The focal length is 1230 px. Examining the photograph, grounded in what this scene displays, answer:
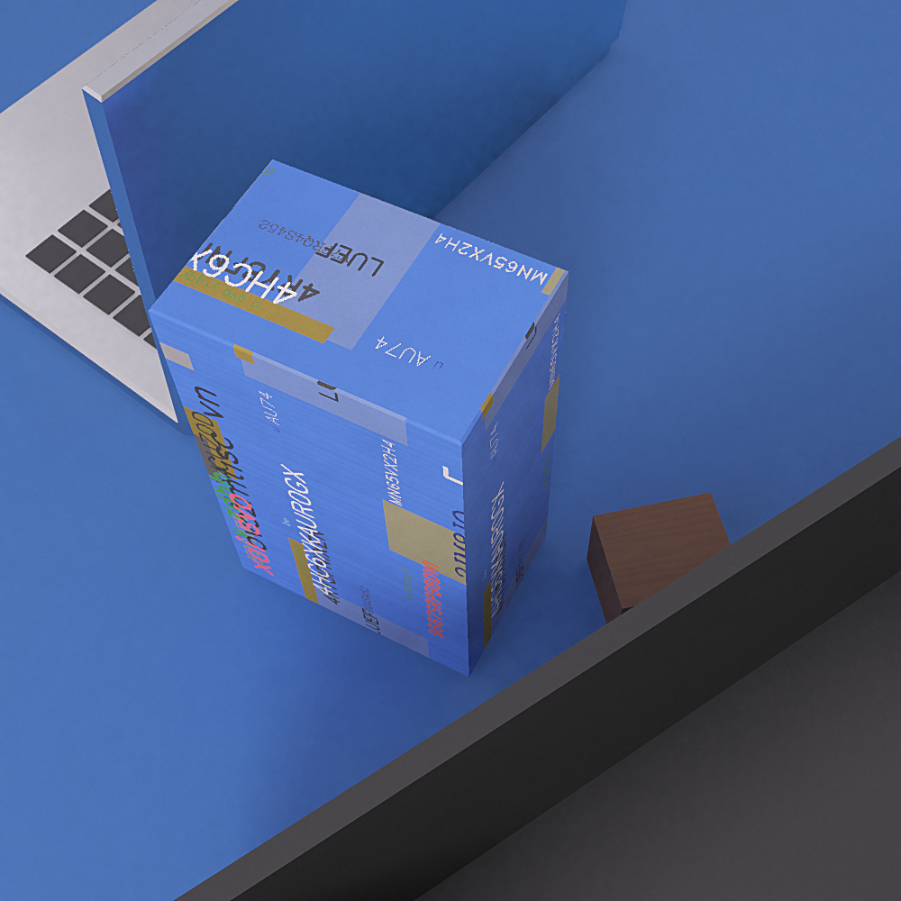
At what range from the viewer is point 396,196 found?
20.64 inches

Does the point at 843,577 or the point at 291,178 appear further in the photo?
the point at 843,577

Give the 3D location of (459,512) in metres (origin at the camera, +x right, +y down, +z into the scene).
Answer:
(0.002, 0.017, 0.348)

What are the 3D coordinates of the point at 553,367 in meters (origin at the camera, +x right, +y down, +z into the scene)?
(0.032, -0.026, 0.378)

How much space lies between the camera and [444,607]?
16.13 inches

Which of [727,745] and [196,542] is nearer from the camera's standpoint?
[727,745]

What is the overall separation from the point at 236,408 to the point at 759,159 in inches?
13.00

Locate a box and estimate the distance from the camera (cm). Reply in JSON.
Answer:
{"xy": [371, 405], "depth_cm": 32.4}

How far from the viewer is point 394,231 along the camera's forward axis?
35.6 cm

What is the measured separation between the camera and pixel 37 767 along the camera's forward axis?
0.438 metres

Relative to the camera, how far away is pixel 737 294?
0.544m

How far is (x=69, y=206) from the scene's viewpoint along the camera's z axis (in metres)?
0.566

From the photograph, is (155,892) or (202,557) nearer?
(155,892)

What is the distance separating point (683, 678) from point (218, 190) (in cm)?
22.1

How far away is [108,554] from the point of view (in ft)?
1.585

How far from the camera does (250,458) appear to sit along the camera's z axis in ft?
1.280

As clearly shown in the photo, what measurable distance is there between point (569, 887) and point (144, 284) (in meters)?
0.247

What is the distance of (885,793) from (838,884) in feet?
0.120
